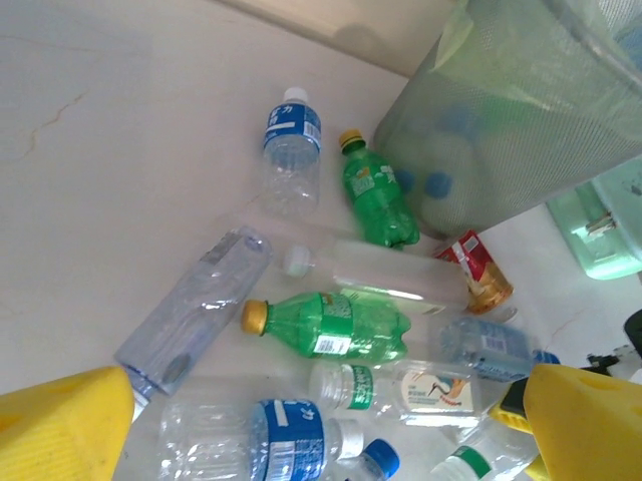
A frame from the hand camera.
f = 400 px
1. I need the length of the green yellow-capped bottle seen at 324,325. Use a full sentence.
The longest measurement of the green yellow-capped bottle seen at 324,325 is around 0.160 meters.
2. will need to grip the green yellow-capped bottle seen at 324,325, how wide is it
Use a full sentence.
The green yellow-capped bottle seen at 324,325 has a width of 0.055 meters.
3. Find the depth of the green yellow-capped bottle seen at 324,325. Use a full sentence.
The distance between the lens and the green yellow-capped bottle seen at 324,325 is 0.345 meters.
